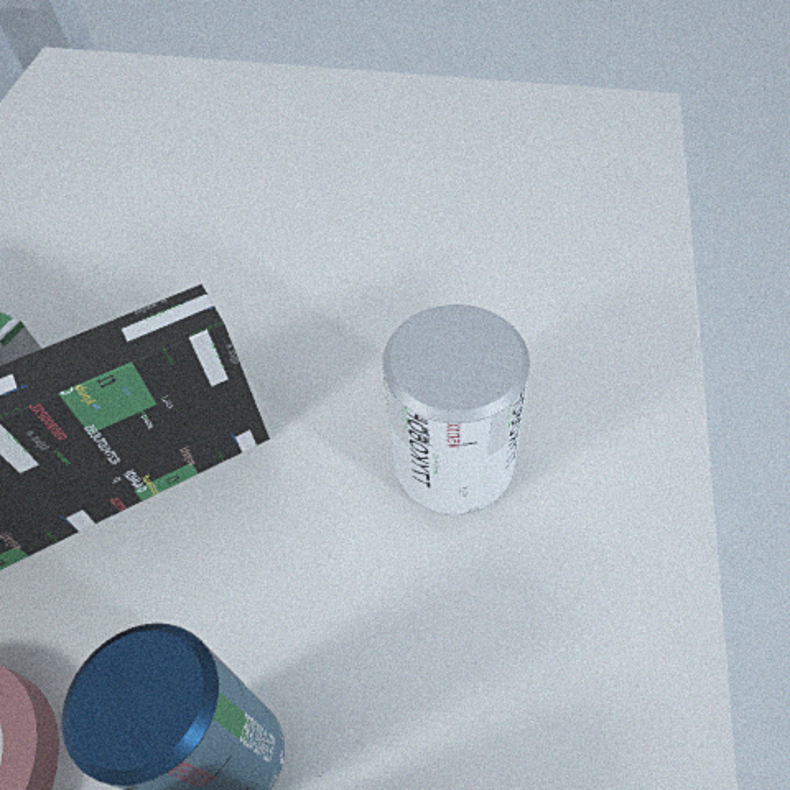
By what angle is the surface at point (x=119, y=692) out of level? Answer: About 0 degrees.
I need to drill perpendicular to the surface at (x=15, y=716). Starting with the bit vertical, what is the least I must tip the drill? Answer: About 0 degrees.
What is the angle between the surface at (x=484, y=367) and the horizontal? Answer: About 0 degrees.
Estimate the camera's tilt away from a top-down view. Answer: About 35 degrees.
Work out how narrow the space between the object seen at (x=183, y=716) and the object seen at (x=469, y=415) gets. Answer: About 14 centimetres.
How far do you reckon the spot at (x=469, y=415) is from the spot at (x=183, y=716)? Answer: About 17 centimetres.
